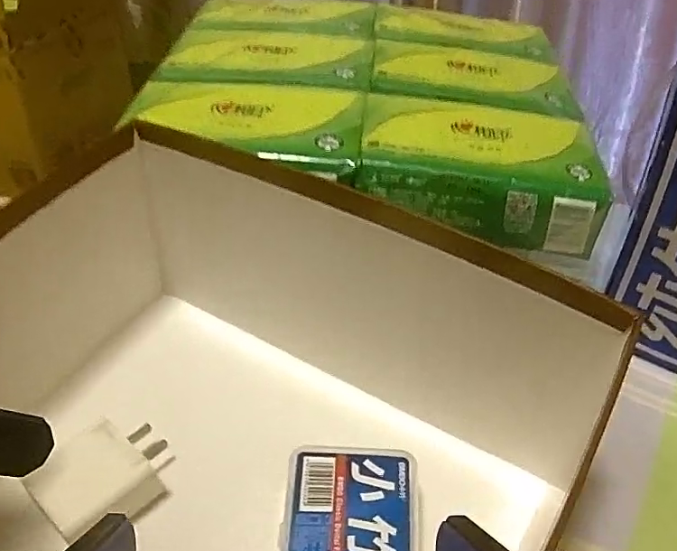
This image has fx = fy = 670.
Input: Does the point at (559, 1) fall at a range of less than 2 m from the camera?
A. Yes
B. No
Output: A
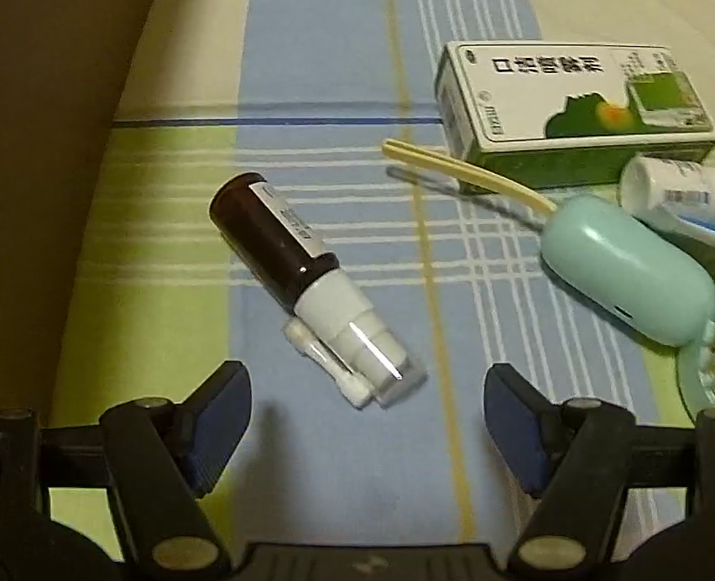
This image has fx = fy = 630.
Input: Does the point at (24, 277) fall at a range of less than 0.23 m from the camera?
A. No
B. Yes
Output: B
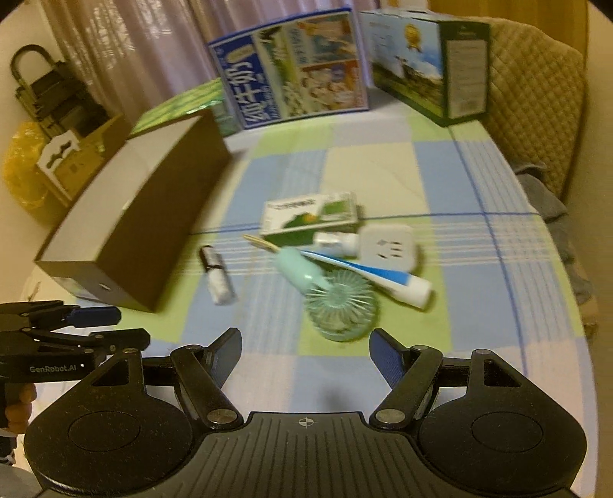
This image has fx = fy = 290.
Input: Does the point at (437, 359) fall at a range of less than 0.05 m from the camera?
A. No
B. Yes
Output: A
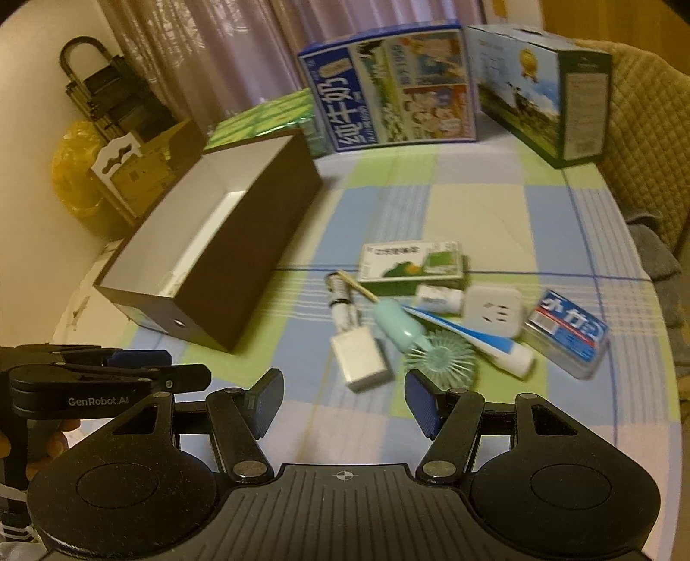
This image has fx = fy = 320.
Input: Does the point at (373, 355) fall at a range of less than 0.5 m from the camera?
A. Yes
B. No
Output: A
